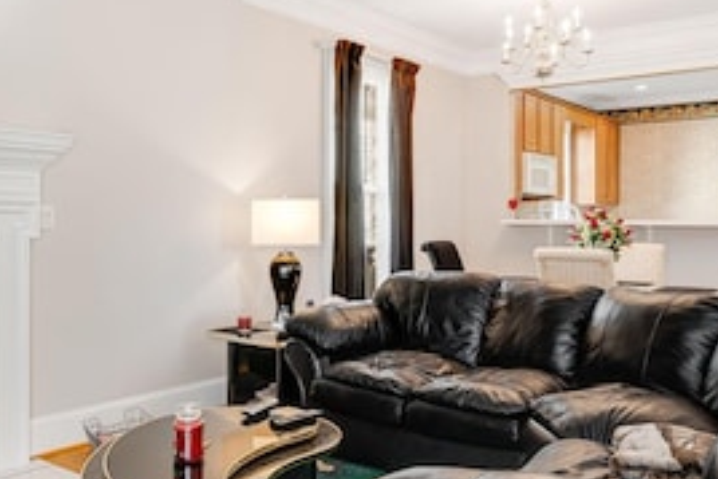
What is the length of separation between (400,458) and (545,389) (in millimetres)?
715

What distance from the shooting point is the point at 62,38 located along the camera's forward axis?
3715mm

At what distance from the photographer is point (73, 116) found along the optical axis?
3783 mm

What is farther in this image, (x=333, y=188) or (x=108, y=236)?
(x=333, y=188)

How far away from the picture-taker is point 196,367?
4497 millimetres

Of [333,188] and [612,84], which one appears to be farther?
[612,84]

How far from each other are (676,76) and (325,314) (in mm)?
4415

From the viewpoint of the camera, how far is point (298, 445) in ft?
8.82

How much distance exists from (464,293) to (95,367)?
2.02m

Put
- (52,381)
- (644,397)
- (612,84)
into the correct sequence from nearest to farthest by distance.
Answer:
(644,397)
(52,381)
(612,84)

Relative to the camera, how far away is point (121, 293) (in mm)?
4043

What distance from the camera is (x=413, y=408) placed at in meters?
3.37

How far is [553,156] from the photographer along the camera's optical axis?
753cm

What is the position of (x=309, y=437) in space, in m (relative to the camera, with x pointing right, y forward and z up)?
(-0.19, 2.75, -0.73)

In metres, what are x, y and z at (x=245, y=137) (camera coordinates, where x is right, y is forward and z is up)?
(-0.75, 4.81, 0.66)

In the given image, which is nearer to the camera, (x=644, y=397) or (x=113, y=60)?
(x=644, y=397)

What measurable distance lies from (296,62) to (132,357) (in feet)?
7.64

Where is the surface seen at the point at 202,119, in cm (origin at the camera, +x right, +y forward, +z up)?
(-97, 450, 74)

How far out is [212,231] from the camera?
181 inches

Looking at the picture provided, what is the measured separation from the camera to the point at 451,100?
7.03 metres

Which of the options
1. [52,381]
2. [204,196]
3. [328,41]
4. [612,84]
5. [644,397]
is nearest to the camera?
[644,397]

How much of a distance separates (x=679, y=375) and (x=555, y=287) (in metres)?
0.84

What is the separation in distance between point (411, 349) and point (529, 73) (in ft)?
11.9
